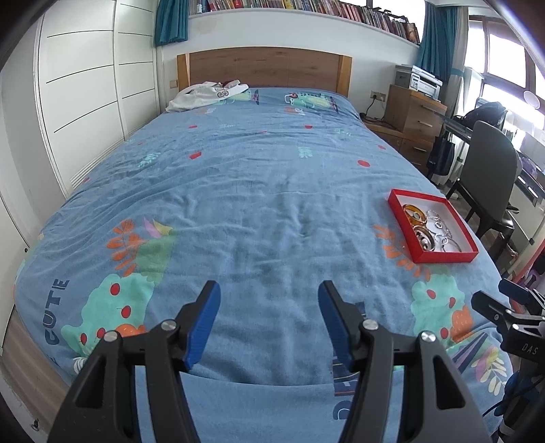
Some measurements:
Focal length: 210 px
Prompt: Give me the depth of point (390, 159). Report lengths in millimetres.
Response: About 699 millimetres from the camera.

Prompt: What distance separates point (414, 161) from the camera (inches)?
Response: Its depth is about 62.8 inches.

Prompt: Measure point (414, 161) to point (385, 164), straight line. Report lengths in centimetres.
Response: It comes to 141.8 centimetres.

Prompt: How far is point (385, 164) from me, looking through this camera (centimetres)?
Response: Estimated at 65.6 centimetres.

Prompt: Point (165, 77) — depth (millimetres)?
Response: I'd estimate 1455 millimetres.

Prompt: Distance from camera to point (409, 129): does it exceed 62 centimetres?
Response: Yep

